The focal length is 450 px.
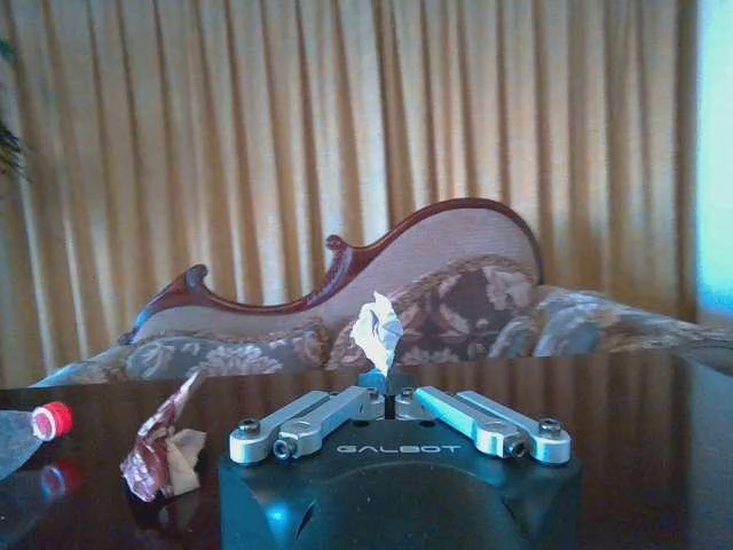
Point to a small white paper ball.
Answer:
(377, 332)

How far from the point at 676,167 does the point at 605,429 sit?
7.819 ft

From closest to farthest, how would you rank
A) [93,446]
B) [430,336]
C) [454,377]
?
1. [93,446]
2. [454,377]
3. [430,336]

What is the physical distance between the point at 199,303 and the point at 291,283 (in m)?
0.619

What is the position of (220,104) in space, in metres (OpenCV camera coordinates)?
(-0.707, -0.870, 2.233)

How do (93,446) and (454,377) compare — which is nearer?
(93,446)

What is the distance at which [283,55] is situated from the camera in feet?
7.229

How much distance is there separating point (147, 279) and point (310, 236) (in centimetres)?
89.5

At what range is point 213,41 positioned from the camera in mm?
2200

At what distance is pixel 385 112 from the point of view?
87.23 inches

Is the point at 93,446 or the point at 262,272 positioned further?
the point at 262,272

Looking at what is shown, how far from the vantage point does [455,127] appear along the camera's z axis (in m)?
2.266

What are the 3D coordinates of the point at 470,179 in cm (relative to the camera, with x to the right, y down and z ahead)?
(55.6, -50.8, 229.5)

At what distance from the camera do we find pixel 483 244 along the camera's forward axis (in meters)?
1.691

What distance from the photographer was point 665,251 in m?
2.279

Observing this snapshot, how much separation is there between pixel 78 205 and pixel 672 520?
266.7cm

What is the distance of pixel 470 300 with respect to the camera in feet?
4.895

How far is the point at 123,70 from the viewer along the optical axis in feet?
7.280
